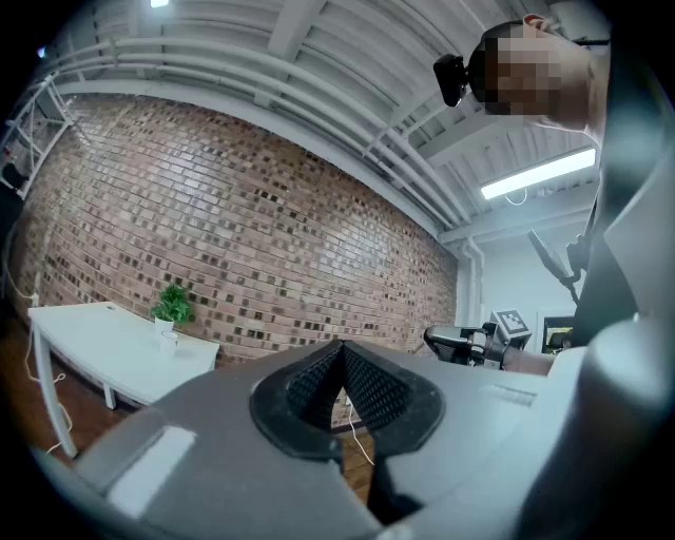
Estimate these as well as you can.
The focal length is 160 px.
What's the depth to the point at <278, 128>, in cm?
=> About 109.2 centimeters
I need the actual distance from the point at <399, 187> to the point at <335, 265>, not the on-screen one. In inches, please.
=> About 52.9 inches
